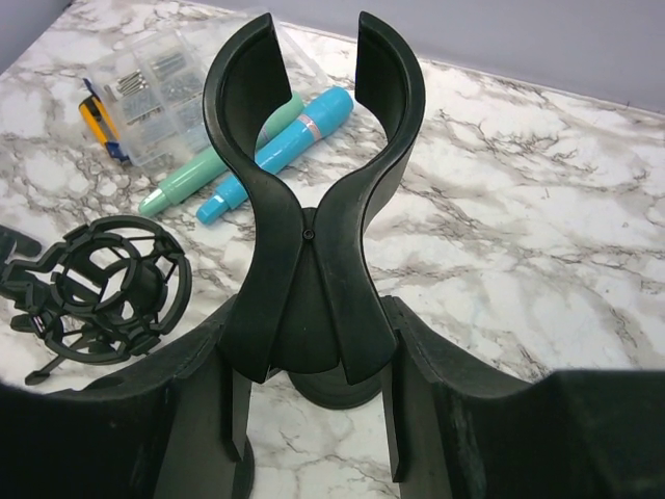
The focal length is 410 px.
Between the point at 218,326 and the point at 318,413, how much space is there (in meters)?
0.310

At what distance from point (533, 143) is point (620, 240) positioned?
0.491ft

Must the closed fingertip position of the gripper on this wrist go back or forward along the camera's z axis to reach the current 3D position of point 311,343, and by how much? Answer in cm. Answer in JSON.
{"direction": "back", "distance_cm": 4.7}

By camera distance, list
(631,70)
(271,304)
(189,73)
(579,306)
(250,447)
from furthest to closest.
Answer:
(189,73)
(631,70)
(579,306)
(250,447)
(271,304)

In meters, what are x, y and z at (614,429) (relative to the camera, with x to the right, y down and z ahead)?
(0.021, 0.014, 0.031)

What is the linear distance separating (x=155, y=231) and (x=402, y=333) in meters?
0.212

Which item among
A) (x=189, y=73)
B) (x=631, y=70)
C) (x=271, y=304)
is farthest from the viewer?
(x=189, y=73)

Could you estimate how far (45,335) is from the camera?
0.778ft

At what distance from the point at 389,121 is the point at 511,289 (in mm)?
346

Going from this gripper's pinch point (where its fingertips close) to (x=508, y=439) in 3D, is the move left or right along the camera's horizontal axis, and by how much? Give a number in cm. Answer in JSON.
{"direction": "right", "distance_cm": 2.6}

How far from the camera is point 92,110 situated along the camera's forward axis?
54.9 centimetres

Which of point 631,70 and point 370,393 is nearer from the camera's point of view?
point 370,393

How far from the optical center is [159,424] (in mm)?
62

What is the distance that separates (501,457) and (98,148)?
622mm

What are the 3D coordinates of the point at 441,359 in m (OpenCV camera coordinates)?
(0.022, 0.023, 0.086)

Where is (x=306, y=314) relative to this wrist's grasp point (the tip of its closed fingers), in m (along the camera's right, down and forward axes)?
(-0.001, -0.004, -0.047)

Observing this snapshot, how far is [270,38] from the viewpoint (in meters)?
0.119

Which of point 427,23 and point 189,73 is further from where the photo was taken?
point 189,73

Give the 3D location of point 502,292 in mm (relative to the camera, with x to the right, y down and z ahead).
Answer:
(174, 43, 423)

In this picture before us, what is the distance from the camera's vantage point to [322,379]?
391 millimetres

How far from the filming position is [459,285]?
43.0 cm

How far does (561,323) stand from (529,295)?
40 mm

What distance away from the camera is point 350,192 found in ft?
0.341

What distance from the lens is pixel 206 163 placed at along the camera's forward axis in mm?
483

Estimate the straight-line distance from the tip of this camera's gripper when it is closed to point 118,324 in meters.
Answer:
0.152

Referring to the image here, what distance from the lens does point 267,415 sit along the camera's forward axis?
0.390 meters

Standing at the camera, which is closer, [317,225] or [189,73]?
[317,225]
